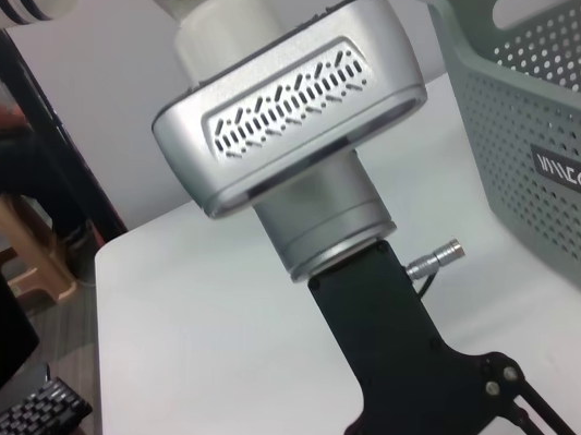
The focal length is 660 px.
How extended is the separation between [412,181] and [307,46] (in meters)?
0.392

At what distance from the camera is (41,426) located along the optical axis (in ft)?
2.789

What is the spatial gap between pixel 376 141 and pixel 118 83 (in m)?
0.308

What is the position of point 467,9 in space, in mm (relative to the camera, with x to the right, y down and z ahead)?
(134, -158, 503)

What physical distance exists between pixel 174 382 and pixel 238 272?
13.5cm

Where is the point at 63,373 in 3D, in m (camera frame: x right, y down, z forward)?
(-0.658, 0.454, 1.952)

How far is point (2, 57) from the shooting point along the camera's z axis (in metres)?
1.017

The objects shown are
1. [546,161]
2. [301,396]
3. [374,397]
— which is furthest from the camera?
[301,396]

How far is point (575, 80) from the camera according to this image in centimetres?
55.2

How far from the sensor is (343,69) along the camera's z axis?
26.7 cm

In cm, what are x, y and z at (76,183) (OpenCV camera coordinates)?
(-36.8, -5.8, 115.7)

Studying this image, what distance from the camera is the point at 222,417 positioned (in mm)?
470

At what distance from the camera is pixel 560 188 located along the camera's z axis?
0.386m

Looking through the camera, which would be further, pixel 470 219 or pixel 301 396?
pixel 470 219

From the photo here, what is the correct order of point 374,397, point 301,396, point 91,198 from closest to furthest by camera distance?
point 374,397 < point 301,396 < point 91,198

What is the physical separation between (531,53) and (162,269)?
40.9 centimetres

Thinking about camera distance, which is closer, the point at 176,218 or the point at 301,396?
the point at 301,396

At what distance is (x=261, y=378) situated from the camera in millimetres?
488

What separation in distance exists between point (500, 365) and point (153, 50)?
594 mm

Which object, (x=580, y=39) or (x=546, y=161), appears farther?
(x=580, y=39)

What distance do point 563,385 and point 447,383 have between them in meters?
0.114

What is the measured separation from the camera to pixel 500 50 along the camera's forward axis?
20.66 inches

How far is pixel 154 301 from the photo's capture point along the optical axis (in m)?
0.645
